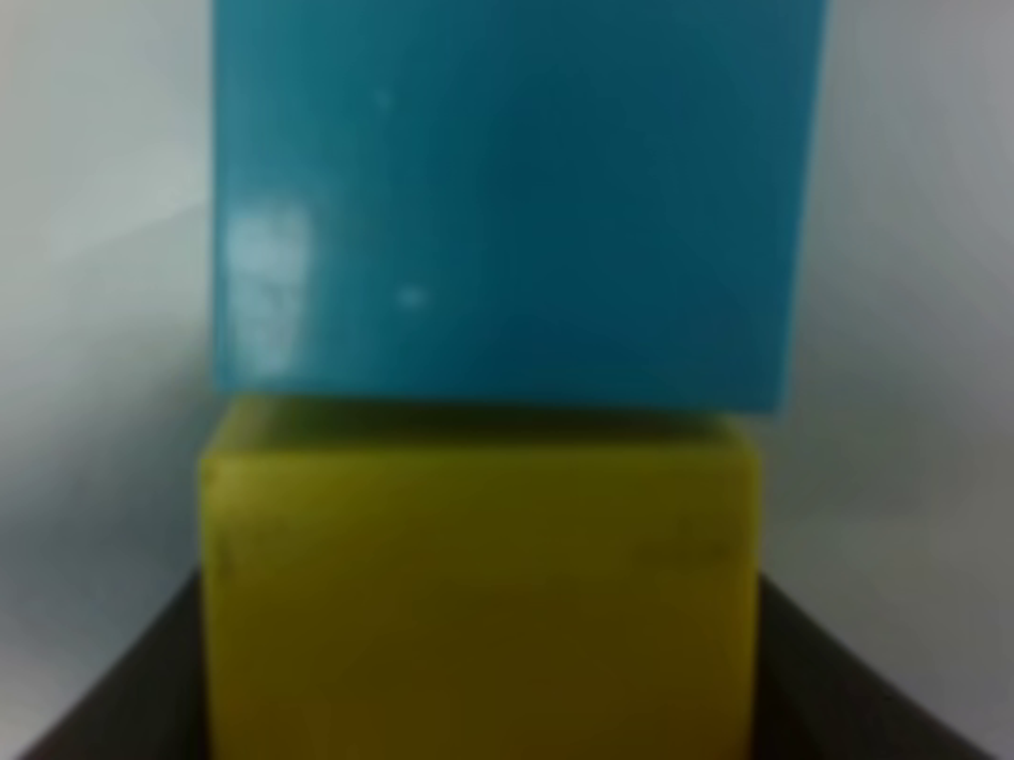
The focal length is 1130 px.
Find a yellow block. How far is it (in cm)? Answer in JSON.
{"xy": [478, 593], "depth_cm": 8.4}
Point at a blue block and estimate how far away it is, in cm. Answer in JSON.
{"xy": [516, 140], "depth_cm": 7.7}
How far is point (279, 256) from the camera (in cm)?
7.9
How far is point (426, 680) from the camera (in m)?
0.09
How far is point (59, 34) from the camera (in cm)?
11.5
